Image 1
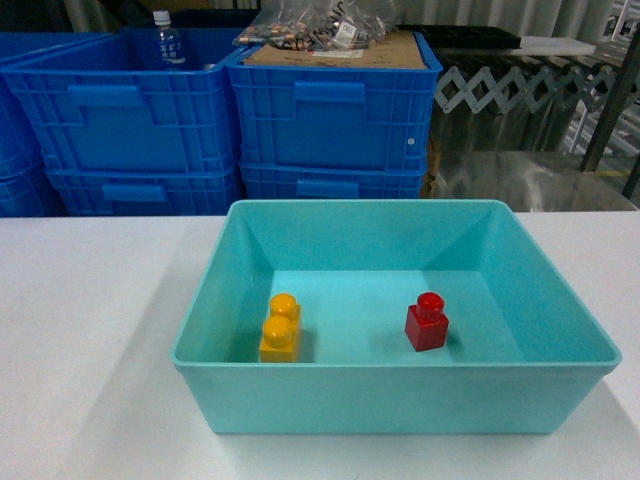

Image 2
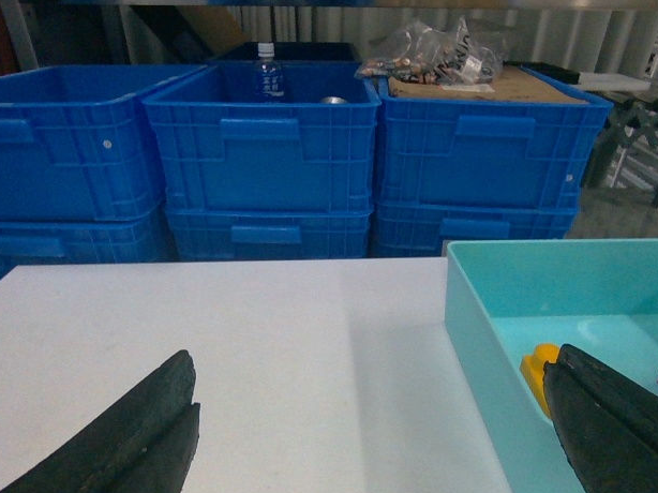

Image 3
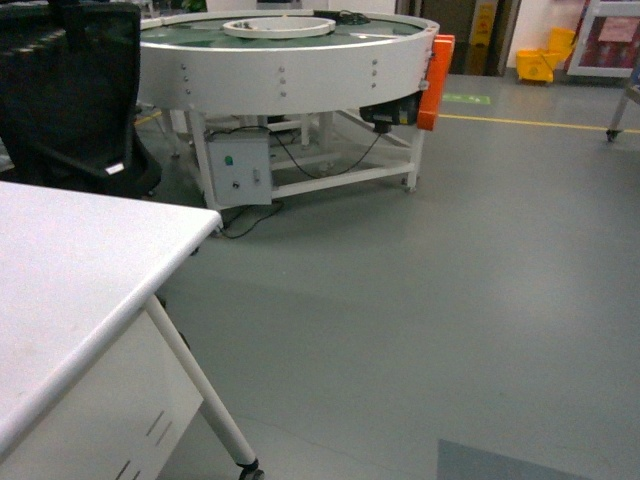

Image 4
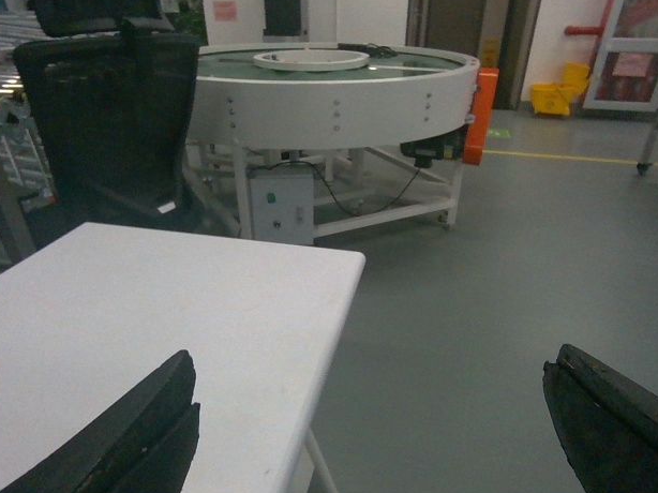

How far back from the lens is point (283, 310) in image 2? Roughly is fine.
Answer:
Close to 52 cm.
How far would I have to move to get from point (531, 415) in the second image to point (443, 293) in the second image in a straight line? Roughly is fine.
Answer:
They're about 28 cm apart.
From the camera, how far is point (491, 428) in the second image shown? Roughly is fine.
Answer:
Around 35 cm.
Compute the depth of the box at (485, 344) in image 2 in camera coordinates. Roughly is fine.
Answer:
Roughly 35 cm from the viewpoint.
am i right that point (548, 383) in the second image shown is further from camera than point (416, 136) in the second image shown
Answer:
Nope.
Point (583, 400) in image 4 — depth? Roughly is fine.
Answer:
That's 9 cm.
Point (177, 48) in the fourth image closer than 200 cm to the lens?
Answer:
Yep.
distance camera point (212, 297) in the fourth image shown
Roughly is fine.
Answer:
Around 56 cm.
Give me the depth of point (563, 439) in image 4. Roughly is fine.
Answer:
Roughly 10 cm from the viewpoint.
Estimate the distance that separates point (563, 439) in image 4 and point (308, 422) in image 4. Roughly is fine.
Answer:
The distance is about 33 cm.
